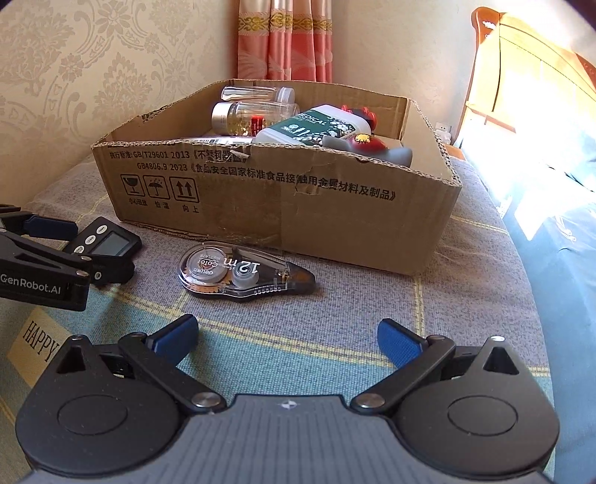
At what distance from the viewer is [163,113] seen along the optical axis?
22.8 cm

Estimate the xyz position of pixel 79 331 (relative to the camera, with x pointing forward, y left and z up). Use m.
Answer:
(0.141, 0.139, -0.051)

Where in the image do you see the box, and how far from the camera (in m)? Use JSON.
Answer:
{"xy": [298, 209], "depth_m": 0.158}

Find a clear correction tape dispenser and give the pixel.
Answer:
[238, 276]

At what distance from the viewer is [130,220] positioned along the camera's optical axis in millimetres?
206

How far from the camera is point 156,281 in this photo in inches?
6.80

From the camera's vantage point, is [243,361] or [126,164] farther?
[126,164]

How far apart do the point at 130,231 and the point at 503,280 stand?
1.006ft

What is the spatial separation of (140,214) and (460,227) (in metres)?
0.279

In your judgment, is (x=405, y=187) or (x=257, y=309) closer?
(x=405, y=187)

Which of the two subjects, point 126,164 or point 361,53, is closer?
point 126,164

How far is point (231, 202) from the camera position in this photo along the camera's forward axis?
16.7 centimetres

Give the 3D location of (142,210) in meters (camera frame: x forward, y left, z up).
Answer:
(0.193, 0.114, 0.035)

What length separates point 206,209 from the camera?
176mm

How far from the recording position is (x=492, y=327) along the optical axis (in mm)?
149

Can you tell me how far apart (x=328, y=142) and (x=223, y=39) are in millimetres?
773

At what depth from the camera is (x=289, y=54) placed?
70.2 centimetres

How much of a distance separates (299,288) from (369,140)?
95 millimetres

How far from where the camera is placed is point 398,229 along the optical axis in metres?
0.149
